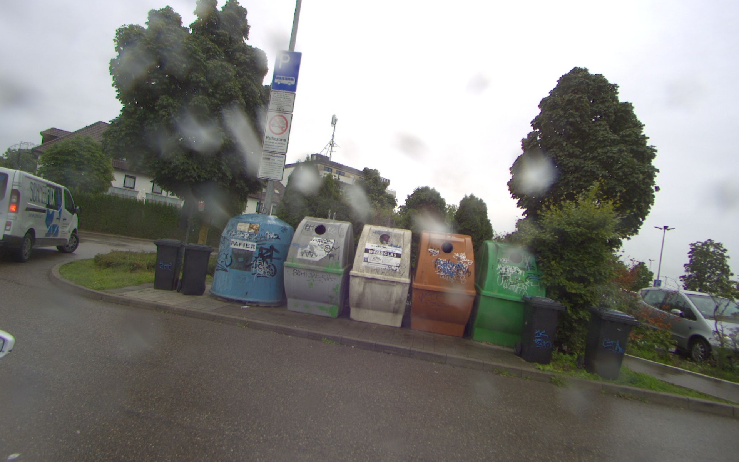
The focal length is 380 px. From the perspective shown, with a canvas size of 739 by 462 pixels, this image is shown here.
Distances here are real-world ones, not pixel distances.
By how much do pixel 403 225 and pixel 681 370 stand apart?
596cm

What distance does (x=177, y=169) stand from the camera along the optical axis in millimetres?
9200

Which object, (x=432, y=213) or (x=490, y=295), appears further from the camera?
(x=432, y=213)

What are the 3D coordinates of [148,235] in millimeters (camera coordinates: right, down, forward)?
(-17639, -425, 30137)

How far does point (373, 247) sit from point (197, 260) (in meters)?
3.25

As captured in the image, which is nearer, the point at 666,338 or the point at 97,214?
the point at 666,338

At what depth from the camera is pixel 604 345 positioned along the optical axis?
5.21m

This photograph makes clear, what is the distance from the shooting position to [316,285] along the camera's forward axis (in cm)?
646

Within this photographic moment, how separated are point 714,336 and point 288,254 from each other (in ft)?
30.3

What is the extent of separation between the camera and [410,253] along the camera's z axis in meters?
6.44

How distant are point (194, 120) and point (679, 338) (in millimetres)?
12511

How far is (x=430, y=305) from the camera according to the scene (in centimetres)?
629

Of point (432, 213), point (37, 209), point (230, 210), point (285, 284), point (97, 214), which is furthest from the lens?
point (432, 213)

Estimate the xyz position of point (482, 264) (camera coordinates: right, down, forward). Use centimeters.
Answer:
(196, 39, 669)

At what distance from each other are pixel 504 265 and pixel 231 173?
295 inches

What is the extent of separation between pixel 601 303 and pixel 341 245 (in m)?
4.25

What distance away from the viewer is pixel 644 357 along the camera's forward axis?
26.1 ft

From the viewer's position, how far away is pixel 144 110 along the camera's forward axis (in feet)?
30.9

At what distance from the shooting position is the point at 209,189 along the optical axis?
1027 cm

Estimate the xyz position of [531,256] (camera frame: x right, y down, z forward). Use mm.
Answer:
(2636, 236, 6255)

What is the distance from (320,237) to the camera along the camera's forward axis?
21.5 ft

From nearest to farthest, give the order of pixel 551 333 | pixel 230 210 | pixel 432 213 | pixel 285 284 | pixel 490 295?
1. pixel 551 333
2. pixel 490 295
3. pixel 285 284
4. pixel 230 210
5. pixel 432 213

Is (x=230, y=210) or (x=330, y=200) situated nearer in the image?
(x=330, y=200)
